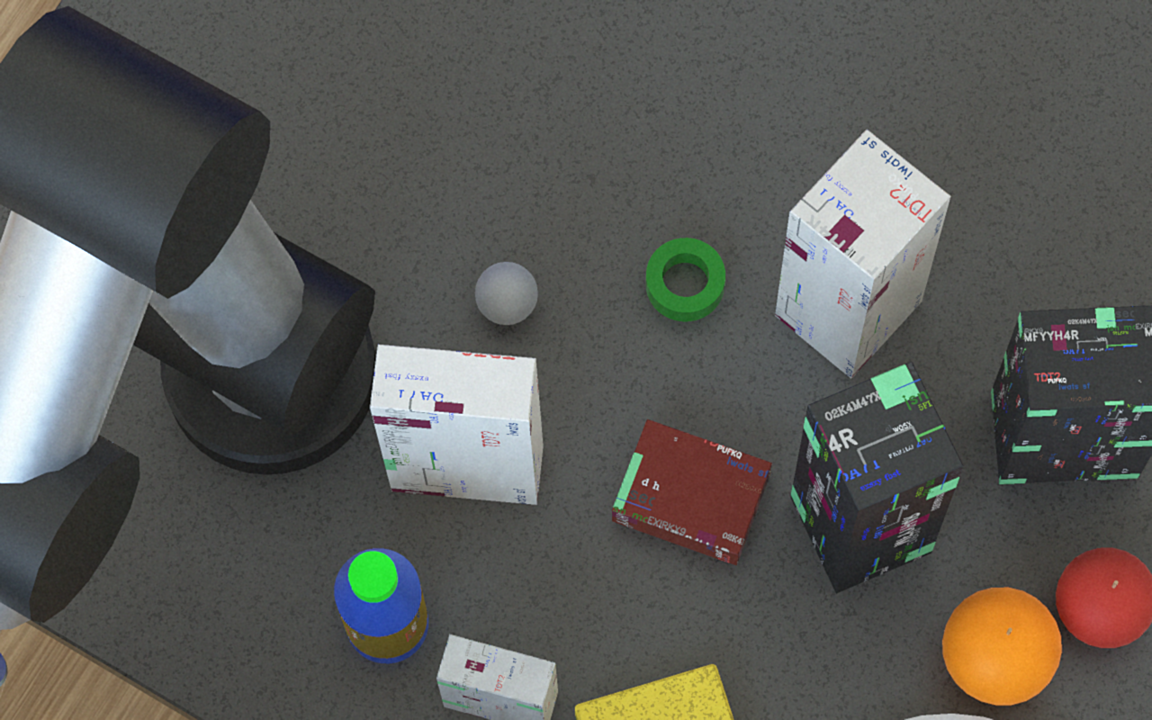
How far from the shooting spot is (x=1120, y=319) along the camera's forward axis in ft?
6.299

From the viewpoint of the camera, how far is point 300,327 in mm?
1917

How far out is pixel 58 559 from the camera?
1.702 m

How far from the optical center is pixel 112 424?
2.082 meters

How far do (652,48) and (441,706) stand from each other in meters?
0.493

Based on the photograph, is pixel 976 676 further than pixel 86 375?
Yes

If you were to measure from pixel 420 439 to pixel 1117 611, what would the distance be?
0.461 m

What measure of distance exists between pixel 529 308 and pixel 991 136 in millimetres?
350

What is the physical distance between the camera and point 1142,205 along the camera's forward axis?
2122mm

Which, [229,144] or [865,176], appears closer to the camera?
[229,144]

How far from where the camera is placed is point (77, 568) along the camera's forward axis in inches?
68.67

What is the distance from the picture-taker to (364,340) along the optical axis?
2061 mm

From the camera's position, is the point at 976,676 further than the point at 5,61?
Yes

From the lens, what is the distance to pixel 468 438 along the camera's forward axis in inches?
75.93

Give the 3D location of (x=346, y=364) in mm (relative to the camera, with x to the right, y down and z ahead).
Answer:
(-151, 3, 2010)

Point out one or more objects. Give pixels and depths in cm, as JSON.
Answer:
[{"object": "bottle", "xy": [382, 605], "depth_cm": 192.6}]

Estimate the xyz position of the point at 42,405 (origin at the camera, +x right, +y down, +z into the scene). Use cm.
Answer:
(-28.7, 2.4, 165.1)

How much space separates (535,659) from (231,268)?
354mm
